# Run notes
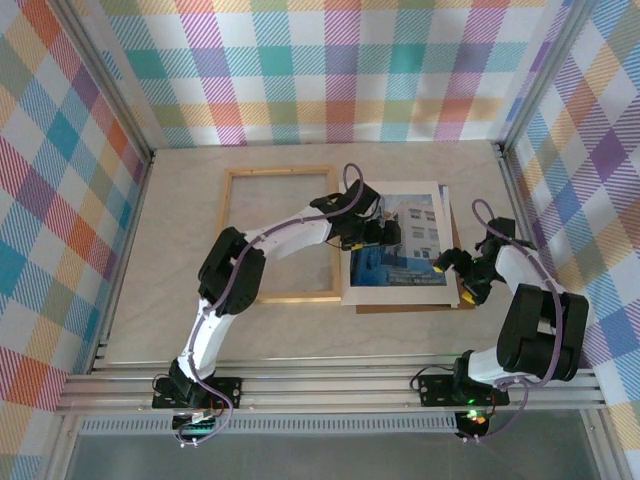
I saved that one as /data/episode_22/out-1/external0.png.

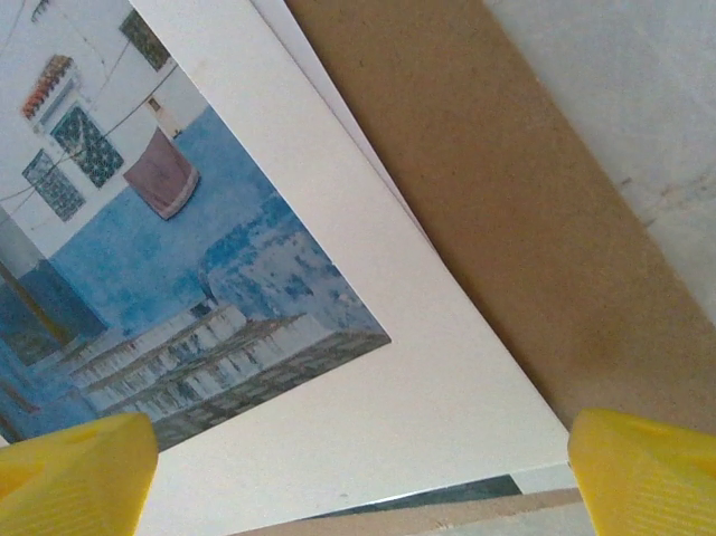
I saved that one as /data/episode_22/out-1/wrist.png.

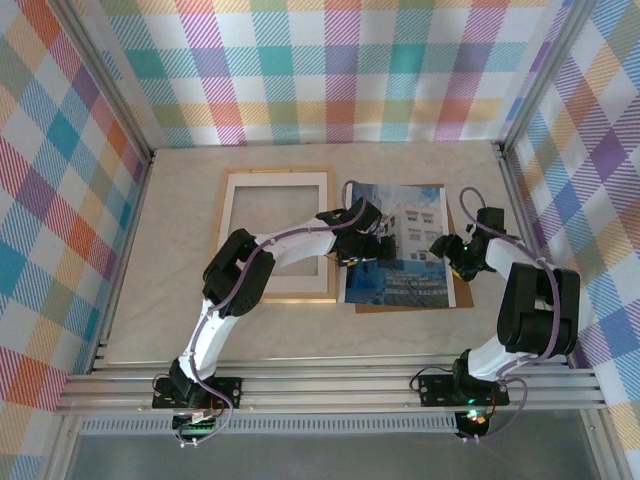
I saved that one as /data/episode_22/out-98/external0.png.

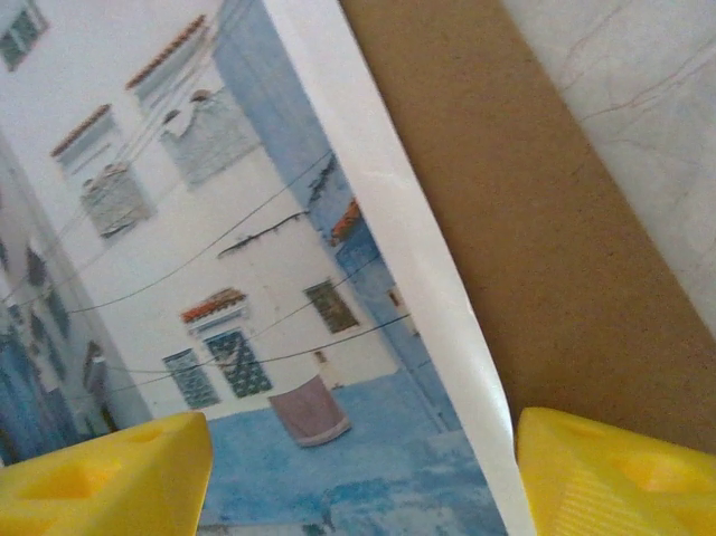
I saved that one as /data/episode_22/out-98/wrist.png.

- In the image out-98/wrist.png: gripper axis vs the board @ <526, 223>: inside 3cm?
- Nope.
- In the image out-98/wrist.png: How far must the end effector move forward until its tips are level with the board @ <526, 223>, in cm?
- It's 1.4cm.
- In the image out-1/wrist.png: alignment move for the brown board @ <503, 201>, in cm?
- Translate 3.0cm to the right and 4.5cm up.
